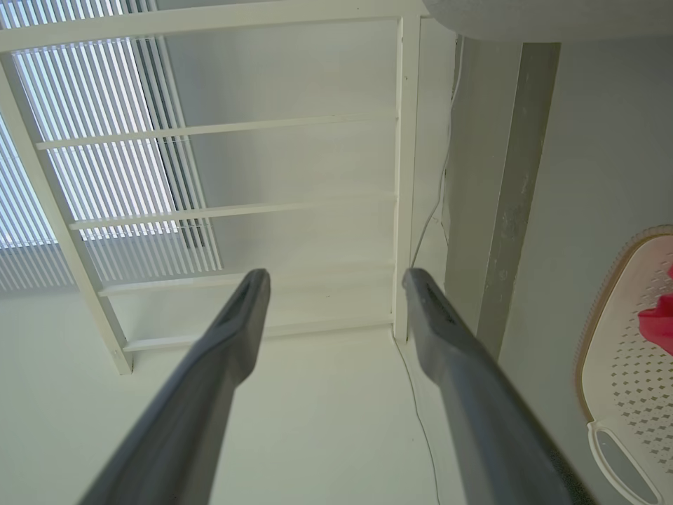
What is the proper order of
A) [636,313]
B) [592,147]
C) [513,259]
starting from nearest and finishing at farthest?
1. [636,313]
2. [592,147]
3. [513,259]

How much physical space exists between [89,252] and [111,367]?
1.242 ft

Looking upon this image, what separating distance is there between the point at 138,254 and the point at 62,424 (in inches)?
22.59

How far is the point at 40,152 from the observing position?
0.729 m

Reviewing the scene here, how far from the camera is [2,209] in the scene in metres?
1.038

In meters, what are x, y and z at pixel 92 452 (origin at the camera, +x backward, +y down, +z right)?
(-0.963, 0.592, -0.721)

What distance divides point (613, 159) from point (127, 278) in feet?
4.017

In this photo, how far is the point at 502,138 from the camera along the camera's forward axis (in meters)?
0.694

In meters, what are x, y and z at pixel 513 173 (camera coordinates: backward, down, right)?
(-0.711, -0.162, 0.363)

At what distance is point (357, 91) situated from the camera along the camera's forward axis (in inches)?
37.71

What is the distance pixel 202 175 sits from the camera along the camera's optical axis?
1013 mm

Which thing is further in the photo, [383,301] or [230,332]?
[383,301]

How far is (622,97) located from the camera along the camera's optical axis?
1.639 ft

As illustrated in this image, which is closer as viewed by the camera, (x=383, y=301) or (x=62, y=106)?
(x=62, y=106)

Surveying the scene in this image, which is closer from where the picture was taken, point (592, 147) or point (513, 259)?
point (592, 147)

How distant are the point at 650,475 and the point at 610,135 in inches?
18.33

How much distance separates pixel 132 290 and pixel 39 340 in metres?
0.447

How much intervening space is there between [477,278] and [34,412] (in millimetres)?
1375

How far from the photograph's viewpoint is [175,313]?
1114 millimetres

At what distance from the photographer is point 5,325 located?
3.648ft

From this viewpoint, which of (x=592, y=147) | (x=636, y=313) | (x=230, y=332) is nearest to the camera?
(x=230, y=332)

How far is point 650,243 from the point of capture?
349 millimetres

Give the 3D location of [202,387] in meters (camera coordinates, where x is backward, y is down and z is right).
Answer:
(-0.071, 0.028, -0.028)
